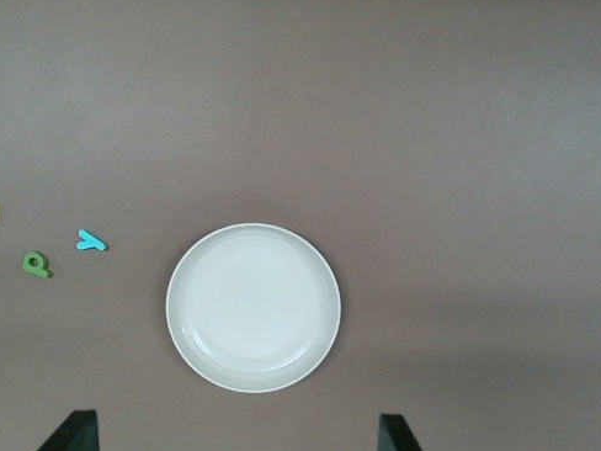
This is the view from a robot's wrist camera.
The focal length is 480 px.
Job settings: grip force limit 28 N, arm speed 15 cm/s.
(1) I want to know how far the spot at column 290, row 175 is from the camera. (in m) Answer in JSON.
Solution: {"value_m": 0.546}
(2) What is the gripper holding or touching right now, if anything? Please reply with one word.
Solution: Nothing
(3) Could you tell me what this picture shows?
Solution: A round, pale plate sits on a plain brownish-grey surface with a small blue letter and a small green letter to its left, and two dark gripper tips show at the bottom edge.
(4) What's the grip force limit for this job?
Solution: The grip force limit is 28 N.
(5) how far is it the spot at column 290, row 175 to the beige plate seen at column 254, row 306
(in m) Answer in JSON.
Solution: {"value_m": 0.157}
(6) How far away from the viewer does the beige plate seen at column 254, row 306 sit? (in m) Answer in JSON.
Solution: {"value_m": 0.553}
